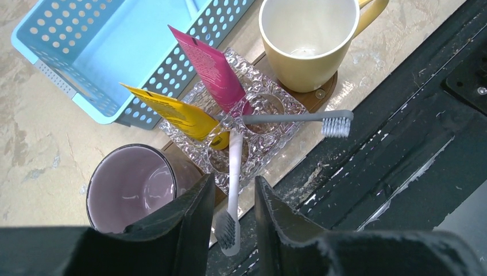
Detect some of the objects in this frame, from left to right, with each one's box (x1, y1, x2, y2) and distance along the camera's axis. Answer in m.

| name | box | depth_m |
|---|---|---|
| blue plastic basket | [11, 0, 254, 129] | 0.399 |
| purple mug | [86, 144, 202, 233] | 0.272 |
| yellow tube | [121, 83, 229, 150] | 0.194 |
| brown wooden board | [162, 53, 338, 206] | 0.292 |
| pink tube | [169, 26, 252, 114] | 0.187 |
| white toothbrush | [215, 131, 243, 256] | 0.134 |
| yellow mug | [259, 0, 389, 93] | 0.285 |

